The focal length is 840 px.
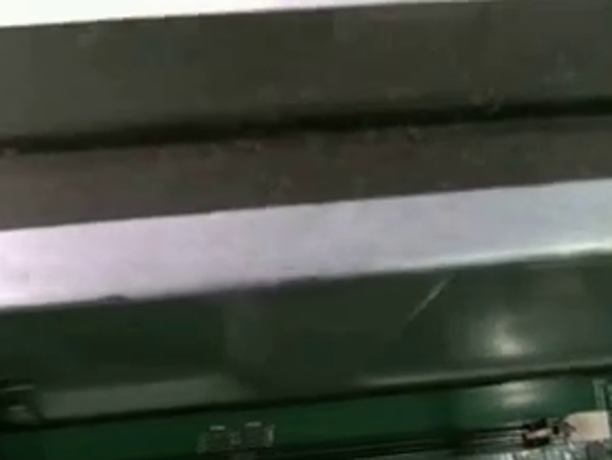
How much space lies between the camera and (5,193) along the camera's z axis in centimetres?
5.3

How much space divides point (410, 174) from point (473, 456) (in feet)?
0.502

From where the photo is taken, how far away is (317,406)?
196mm

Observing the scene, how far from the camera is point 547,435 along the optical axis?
19.2 cm

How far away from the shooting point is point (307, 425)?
195 mm

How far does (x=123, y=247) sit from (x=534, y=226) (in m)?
0.027

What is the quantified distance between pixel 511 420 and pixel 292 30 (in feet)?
0.531

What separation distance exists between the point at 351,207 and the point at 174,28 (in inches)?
0.64

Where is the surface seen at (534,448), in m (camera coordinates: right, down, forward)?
(0.054, 0.052, 0.194)

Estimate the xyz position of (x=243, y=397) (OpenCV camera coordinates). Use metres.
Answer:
(-0.015, 0.039, 0.193)

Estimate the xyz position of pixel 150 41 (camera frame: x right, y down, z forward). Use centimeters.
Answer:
(-1.0, -1.2, 5.5)

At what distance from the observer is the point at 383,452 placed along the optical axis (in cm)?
19.3

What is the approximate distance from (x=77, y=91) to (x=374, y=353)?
0.378 ft

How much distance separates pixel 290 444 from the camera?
19.3 centimetres

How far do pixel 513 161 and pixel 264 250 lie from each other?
0.018m

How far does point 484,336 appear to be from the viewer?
15.3cm

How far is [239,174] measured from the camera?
0.055 meters

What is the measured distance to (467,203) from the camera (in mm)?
55
